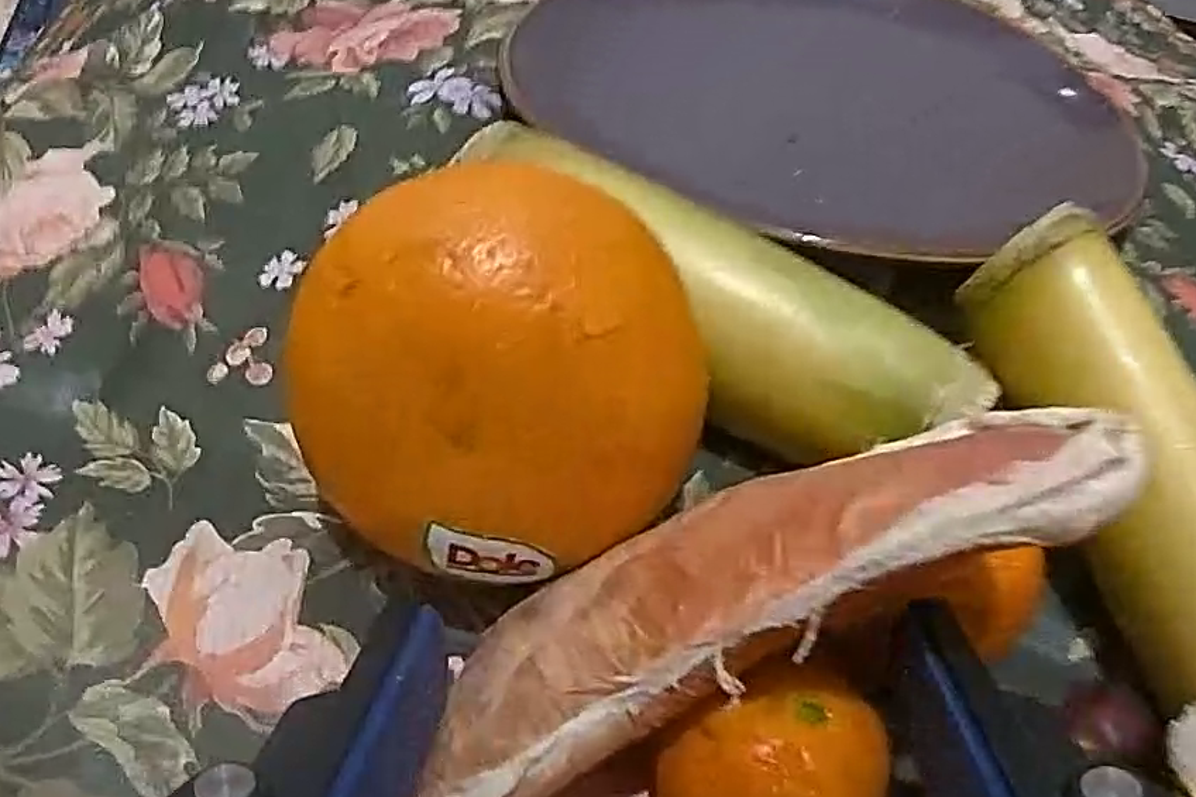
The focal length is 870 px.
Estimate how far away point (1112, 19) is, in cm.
38.3
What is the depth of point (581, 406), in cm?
11.9
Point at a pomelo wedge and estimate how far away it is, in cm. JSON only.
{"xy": [741, 564], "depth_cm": 10.2}
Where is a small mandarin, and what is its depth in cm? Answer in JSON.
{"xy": [772, 777], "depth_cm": 10.4}
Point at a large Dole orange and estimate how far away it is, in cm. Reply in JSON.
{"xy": [492, 361], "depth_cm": 11.5}
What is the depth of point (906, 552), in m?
0.09
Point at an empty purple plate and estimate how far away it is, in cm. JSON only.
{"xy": [810, 120], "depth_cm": 24.7}
